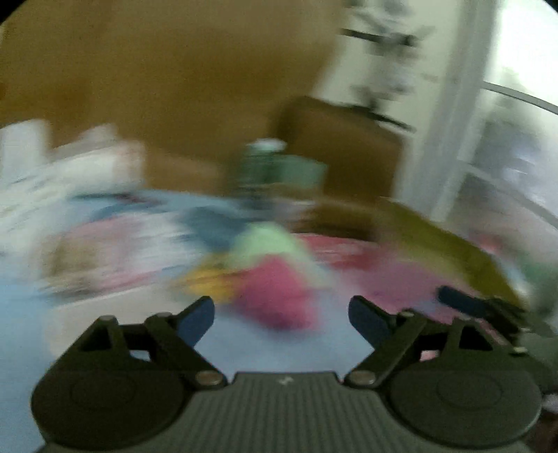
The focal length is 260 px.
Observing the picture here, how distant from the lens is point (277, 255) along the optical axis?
8.72 inches

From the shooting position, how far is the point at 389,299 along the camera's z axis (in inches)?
11.88

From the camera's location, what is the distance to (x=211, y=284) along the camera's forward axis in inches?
9.07

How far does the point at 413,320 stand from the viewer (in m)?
0.09

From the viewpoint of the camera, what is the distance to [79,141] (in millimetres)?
287

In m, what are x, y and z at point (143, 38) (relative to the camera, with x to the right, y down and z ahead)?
(-0.248, -0.350, 0.295)

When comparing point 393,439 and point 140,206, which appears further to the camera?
point 140,206

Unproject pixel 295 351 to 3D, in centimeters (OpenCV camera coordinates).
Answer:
(0.8, 9.4, 20.6)

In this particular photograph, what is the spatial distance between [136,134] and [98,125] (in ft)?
0.26

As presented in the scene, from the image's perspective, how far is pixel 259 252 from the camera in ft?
0.83

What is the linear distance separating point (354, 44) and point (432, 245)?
0.49 m

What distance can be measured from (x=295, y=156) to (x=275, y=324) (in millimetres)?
380

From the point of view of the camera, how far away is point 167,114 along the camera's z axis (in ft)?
1.30

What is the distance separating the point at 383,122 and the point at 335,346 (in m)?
0.55

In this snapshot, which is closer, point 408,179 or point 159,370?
point 159,370

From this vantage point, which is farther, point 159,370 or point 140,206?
point 140,206

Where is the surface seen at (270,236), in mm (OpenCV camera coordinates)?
(-16, -4, 261)

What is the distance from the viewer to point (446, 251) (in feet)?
1.76

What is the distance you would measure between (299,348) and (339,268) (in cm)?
15.9

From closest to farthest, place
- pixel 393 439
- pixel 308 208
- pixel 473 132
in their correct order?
pixel 393 439, pixel 308 208, pixel 473 132

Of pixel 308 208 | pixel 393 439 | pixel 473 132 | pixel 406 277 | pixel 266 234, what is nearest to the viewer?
pixel 393 439

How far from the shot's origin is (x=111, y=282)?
19.1 cm

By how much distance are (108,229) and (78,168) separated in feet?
0.39
